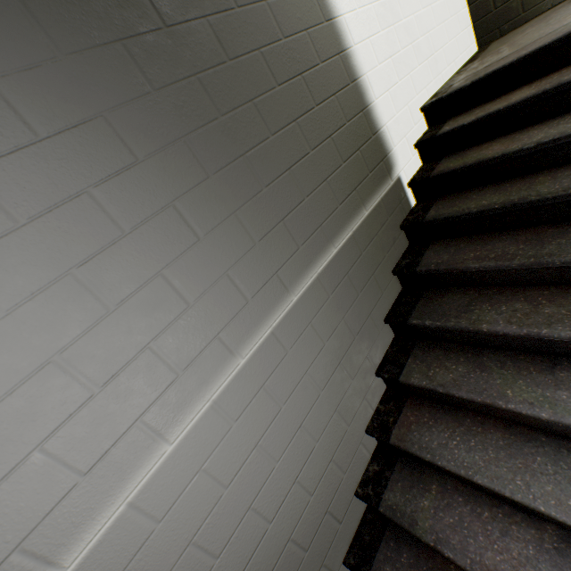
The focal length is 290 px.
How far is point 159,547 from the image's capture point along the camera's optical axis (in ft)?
3.30

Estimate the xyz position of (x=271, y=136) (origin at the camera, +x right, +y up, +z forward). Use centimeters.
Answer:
(-7, 71, 135)

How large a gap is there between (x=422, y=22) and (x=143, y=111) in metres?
2.62

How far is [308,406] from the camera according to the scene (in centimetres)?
146

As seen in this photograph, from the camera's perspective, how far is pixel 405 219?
209 centimetres

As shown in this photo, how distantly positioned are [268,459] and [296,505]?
33 centimetres

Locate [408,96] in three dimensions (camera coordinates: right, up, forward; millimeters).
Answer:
(935, 1438, 2176)

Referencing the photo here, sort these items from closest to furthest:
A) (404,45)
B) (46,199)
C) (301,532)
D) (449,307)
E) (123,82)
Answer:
(46,199) < (123,82) < (301,532) < (449,307) < (404,45)

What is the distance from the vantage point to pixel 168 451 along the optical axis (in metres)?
1.03

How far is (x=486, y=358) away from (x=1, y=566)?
2001mm

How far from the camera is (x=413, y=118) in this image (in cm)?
222

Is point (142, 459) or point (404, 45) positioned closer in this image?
point (142, 459)

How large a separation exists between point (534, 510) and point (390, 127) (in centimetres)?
224

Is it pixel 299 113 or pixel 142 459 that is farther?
pixel 299 113

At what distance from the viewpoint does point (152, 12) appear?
1.03 metres

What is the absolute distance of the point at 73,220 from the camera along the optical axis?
874 millimetres

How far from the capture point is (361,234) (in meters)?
1.78

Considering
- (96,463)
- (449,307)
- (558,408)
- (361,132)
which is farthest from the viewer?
(361,132)

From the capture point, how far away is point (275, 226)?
1.36m

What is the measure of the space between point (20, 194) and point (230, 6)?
116cm

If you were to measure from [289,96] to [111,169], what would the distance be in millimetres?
953

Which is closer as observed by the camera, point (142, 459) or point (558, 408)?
point (142, 459)

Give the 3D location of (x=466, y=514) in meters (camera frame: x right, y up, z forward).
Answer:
(0.85, -1.08, 1.34)
